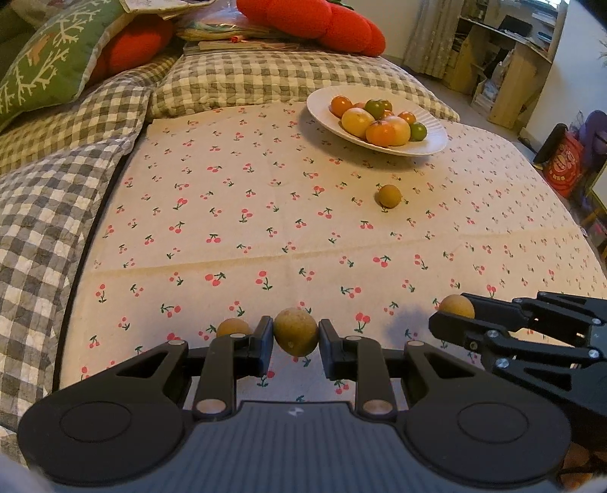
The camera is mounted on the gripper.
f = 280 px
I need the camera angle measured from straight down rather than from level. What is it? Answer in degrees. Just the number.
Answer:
38
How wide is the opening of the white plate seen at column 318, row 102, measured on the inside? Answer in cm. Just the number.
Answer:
19.4
